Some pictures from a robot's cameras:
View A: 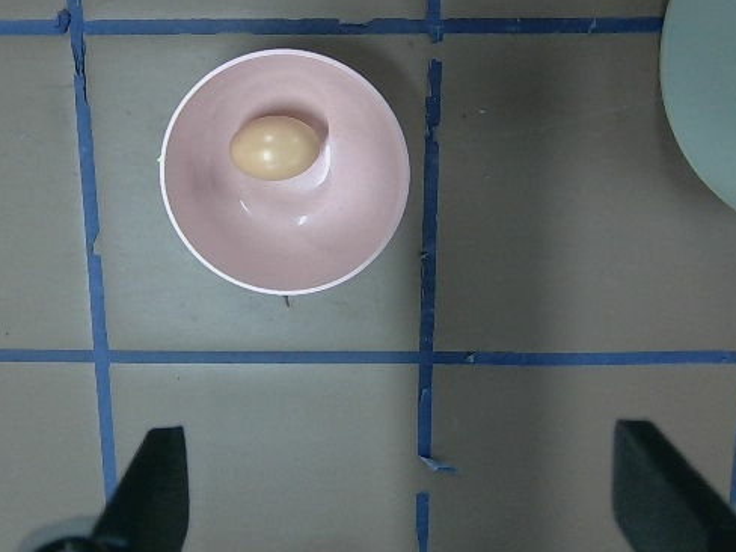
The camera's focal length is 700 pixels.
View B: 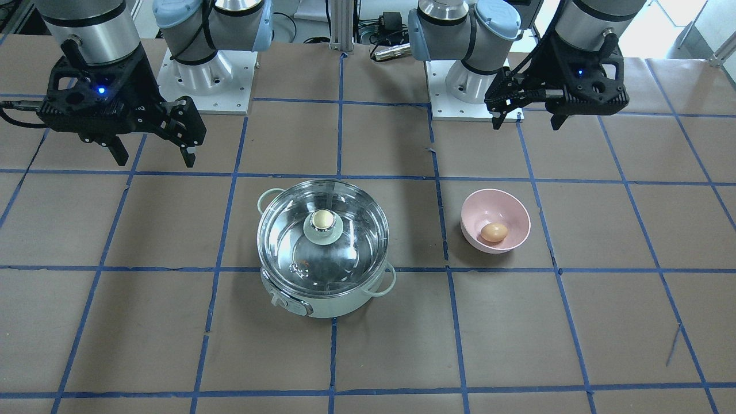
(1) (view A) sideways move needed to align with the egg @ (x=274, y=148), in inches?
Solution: left by 2 inches
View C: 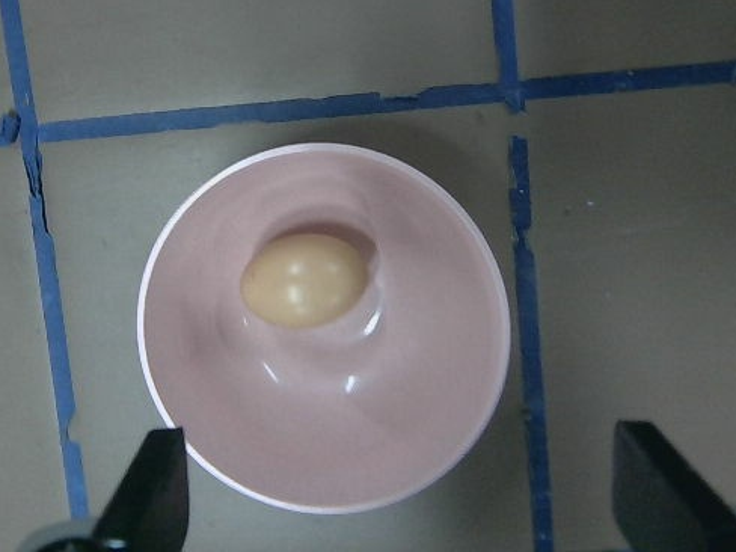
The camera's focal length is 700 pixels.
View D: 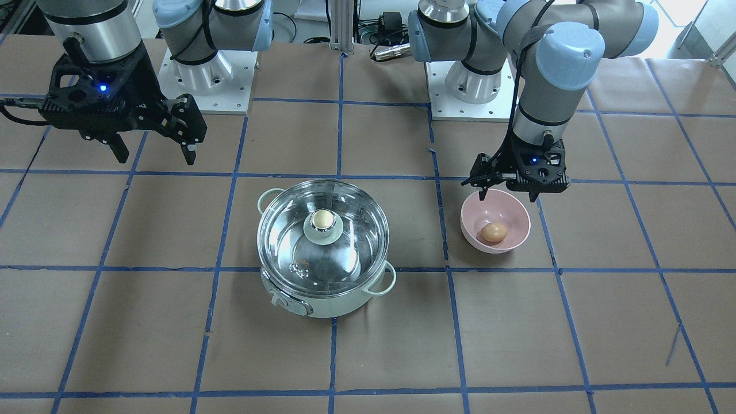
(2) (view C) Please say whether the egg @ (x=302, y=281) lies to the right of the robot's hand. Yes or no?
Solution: no
